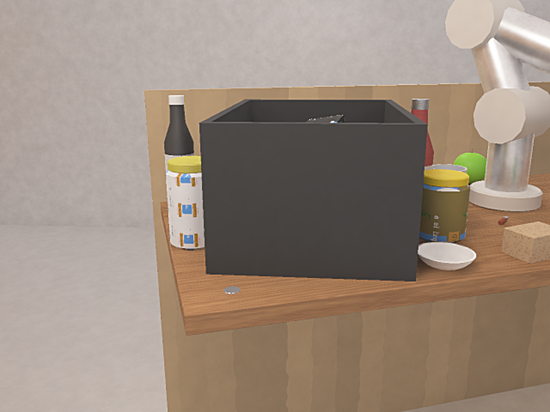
Distance of the surface at (342, 101) from the lens, in centimeters? Answer: ~104.9 cm
Distance of the box at (528, 242) from the lens, in centimeters? Answer: ~78.7 cm
Distance of the bowl at (445, 255) from the lens, in centimeters? Answer: ~81.0 cm
Distance of the jar at (444, 206) from the lens, in centimeters? Answer: ~85.2 cm
Distance of the surface at (207, 269) from the lens, in centimeters? Answer: ~75.6 cm
Distance of the surface at (403, 116) from the lens, in centimeters? Answer: ~79.2 cm
closer one? the surface at (408, 195) / the surface at (435, 248) Answer: the surface at (408, 195)
What's the 3D distance the surface at (403, 116) to the bowl at (445, 255), in centimeters? Answer: ~22.6 cm
